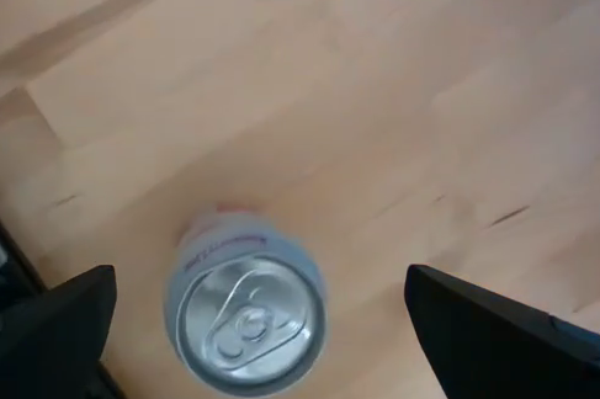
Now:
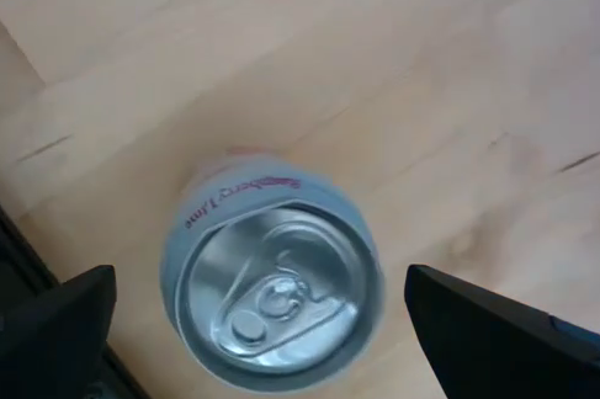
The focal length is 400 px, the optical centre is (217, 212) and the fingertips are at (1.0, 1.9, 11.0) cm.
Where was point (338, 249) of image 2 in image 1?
[295, 288]
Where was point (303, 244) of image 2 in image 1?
[270, 284]
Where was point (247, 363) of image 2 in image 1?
[229, 375]
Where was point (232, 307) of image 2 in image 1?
[217, 331]
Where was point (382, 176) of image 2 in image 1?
[345, 226]
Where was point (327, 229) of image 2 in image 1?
[287, 274]
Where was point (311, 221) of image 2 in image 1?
[275, 267]
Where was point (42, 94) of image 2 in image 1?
[64, 156]
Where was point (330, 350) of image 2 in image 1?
[292, 364]
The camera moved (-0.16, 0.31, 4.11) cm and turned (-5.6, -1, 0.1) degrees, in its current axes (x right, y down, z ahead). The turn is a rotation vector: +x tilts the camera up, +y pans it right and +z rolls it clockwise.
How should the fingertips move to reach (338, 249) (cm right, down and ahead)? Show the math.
Same point in image 1: (295, 288)
Lens distortion: small
With the camera's turn undone = (295, 288) rotated by (5.6, 1, -0.1) degrees = (301, 248)
Parallax in x = 301 - 338 = -37 px
Pixels from centre = 301 - 217 = 84 px
Depth = (focal length × move right - pixels from centre × move ahead) / parallax = (400 × (-0.16) - 84 × 4.11) / (-37) = (-64 - 345.24) / (-37) = -409.24 / (-37) = 11.1 cm
Right of the camera = (x - centre x) × depth / focal length = (338 - 217) × 11.1 / 400 = 3.4 cm
Down from the camera = (y - centre y) × depth / focal length = (249 - 212) × 11.1 / 400 = 1.0 cm
Offset = (right, down, depth) - fingertips = (3.4, 1.0, 11.1) - (1.0, 1.9, 11.0) = (2.4, -0.9, 0.1) cm
Between the fingers? maybe
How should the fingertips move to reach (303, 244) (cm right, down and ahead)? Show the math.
Same point in image 1: (270, 284)
Lens distortion: small
With the camera's turn undone = (270, 284) rotated by (5.6, 1, -0.1) degrees = (277, 244)
Parallax in x = 277 - 303 = -26 px
Pixels from centre = 277 - 217 = 60 px
Depth = (focal length × move right - pixels from centre × move ahead) / parallax = (400 × (-0.16) - 60 × 4.11) / (-26) = (-64 - 246.6) / (-26) = -310.6 / (-26) = 11.9 cm
Right of the camera = (x - centre x) × depth / focal length = (303 - 217) × 11.9 / 400 = 2.6 cm
Down from the camera = (y - centre y) × depth / focal length = (244 - 212) × 11.9 / 400 = 1.0 cm
Offset = (right, down, depth) - fingertips = (2.6, 1.0, 11.9) - (1.0, 1.9, 11.0) = (1.6, -0.9, 0.9) cm
Between the fingers? maybe
